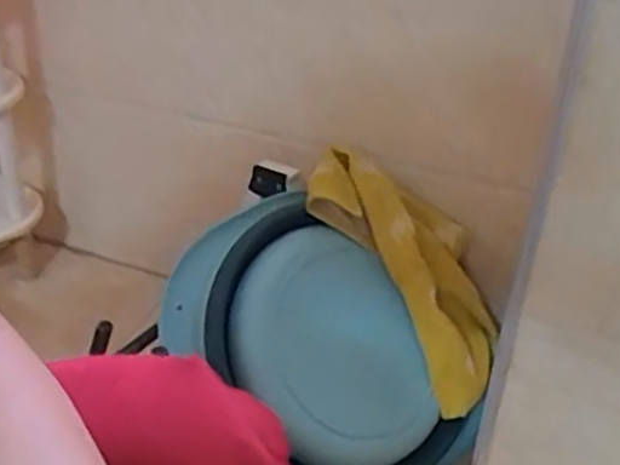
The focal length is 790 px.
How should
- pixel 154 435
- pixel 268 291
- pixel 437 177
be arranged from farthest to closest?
1. pixel 437 177
2. pixel 268 291
3. pixel 154 435

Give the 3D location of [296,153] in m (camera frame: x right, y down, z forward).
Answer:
(-0.018, -0.104, 1.046)

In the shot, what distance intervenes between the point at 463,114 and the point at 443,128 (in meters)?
0.04

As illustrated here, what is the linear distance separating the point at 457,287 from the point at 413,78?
0.26 metres

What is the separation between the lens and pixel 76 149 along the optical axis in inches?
46.61

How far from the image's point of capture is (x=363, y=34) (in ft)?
3.08

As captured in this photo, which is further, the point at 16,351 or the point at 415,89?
the point at 415,89

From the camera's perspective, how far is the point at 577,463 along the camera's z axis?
828 millimetres

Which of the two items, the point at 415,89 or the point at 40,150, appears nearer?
the point at 415,89

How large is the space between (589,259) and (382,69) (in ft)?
1.11

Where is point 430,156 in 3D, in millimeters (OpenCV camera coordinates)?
(147, -92, 970)

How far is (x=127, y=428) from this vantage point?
0.40 meters

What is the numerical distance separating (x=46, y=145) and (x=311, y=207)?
1.692ft

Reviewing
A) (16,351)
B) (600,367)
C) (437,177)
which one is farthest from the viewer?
(437,177)

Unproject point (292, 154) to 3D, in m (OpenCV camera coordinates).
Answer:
(-0.023, -0.103, 1.048)

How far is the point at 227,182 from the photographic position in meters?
1.09

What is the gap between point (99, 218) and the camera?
1.22m

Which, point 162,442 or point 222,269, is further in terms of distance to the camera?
point 222,269

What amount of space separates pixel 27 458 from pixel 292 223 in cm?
61.9

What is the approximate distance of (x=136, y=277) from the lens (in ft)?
4.09

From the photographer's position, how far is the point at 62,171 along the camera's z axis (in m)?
1.22

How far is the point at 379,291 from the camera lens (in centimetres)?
91.6

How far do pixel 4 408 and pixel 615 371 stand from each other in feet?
1.93
